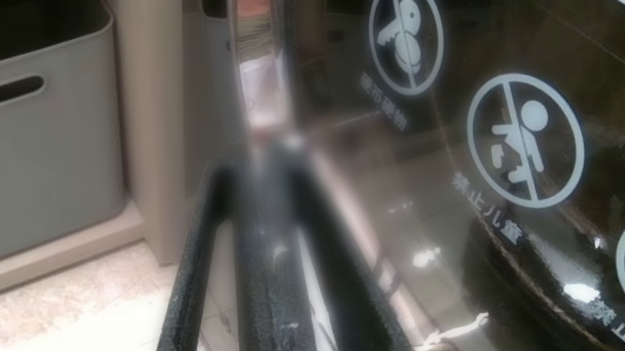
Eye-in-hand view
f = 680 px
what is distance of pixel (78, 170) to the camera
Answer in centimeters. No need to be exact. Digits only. 76
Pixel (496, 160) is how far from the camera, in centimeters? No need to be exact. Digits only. 28
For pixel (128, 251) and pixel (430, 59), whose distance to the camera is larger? pixel (128, 251)
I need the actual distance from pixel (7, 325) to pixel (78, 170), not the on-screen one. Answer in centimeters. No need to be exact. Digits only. 22
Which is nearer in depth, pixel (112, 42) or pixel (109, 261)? pixel (112, 42)
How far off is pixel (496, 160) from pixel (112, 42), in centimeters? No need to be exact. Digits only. 51
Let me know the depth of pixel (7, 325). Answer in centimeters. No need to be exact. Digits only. 78
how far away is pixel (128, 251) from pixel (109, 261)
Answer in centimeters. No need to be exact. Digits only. 3
